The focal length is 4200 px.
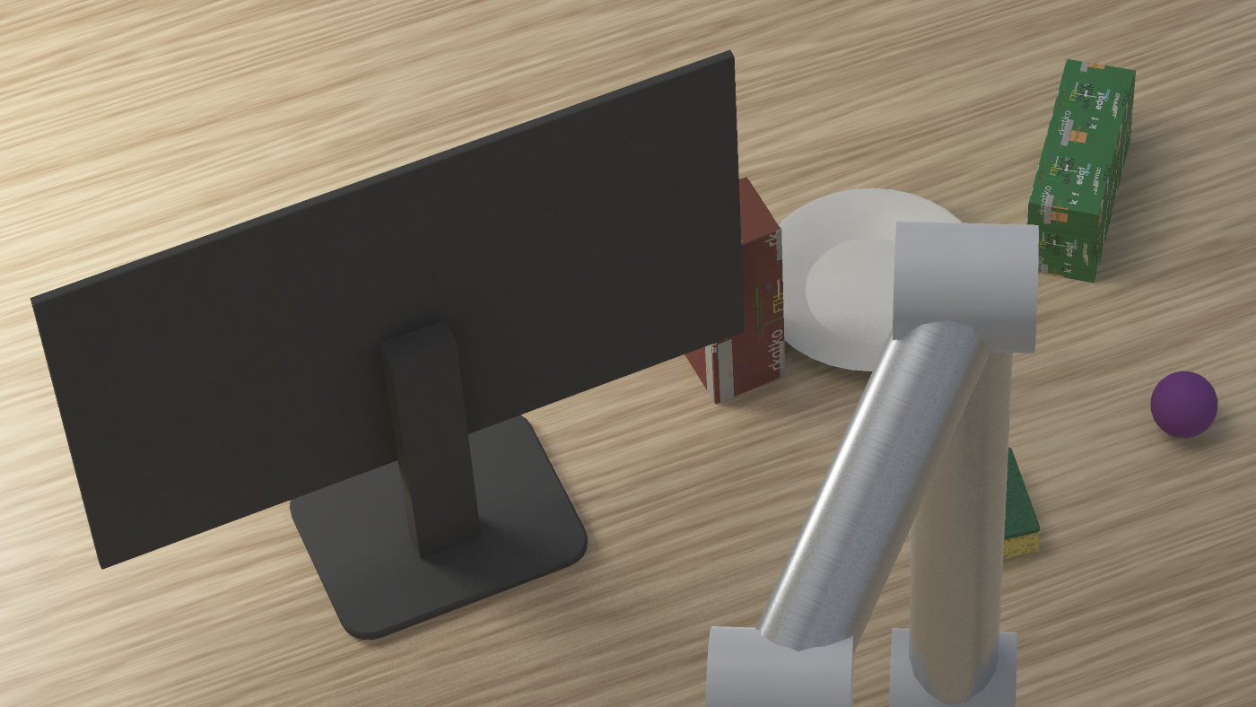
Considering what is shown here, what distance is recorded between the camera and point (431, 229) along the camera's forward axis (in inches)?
127.41

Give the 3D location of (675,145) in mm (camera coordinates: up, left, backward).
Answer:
(162, -38, -3282)

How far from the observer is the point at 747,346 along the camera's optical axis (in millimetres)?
3568

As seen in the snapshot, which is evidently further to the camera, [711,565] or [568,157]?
[711,565]

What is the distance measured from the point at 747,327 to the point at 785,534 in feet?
0.58

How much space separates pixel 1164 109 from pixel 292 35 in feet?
2.64

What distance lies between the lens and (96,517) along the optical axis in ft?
10.95

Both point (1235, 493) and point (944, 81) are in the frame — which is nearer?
point (1235, 493)

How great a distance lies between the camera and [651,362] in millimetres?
3486

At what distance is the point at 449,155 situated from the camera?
10.433 feet

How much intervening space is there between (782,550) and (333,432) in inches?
15.93

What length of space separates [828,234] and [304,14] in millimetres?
557

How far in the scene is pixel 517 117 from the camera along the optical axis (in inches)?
150.20

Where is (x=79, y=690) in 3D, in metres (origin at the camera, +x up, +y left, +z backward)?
(-0.278, 0.453, -3.465)

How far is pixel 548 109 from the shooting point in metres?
3.82

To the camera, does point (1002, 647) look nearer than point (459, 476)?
Yes

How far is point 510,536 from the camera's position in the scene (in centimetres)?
352.6
